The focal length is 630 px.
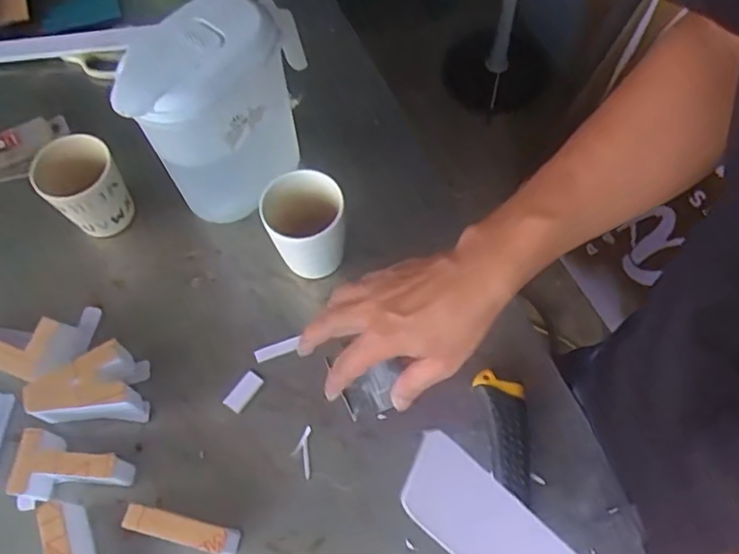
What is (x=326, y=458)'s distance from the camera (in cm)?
54.9

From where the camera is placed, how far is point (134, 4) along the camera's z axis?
0.94 metres

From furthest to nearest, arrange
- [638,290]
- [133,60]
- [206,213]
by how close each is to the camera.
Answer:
1. [638,290]
2. [206,213]
3. [133,60]

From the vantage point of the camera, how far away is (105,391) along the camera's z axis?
21.55 inches

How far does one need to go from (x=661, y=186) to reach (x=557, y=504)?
0.27 metres

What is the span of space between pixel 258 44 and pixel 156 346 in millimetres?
297

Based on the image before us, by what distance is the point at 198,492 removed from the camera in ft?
1.77

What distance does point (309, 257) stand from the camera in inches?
22.80

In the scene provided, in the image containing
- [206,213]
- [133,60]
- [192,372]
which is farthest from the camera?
[206,213]

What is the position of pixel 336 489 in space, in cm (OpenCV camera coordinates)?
(-2.8, 18.1, 53.6)

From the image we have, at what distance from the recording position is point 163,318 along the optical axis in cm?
62.0

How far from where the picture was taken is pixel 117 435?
572 mm

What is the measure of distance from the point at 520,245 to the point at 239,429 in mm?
309

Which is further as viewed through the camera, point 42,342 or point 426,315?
point 42,342

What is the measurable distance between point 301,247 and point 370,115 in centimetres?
36.1

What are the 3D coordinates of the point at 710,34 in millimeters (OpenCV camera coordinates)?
(201, -143, 371)

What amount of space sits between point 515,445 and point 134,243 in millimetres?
435

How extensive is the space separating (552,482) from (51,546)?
0.40 m

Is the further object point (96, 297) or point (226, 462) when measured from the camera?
point (96, 297)

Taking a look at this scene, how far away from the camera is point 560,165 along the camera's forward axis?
1.379ft

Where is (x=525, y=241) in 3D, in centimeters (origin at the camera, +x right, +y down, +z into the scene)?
(10.3, -2.3, 41.3)

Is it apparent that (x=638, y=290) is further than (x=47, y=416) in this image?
Yes

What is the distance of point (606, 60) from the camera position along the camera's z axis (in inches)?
47.33
